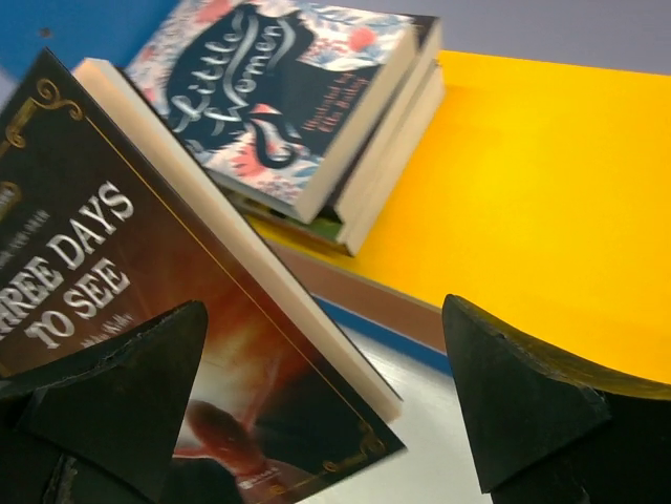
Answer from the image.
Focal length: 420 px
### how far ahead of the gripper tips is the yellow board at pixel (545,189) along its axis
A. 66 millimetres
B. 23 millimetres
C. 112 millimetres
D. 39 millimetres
C

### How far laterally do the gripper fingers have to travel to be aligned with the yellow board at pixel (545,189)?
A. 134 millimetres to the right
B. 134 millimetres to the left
A

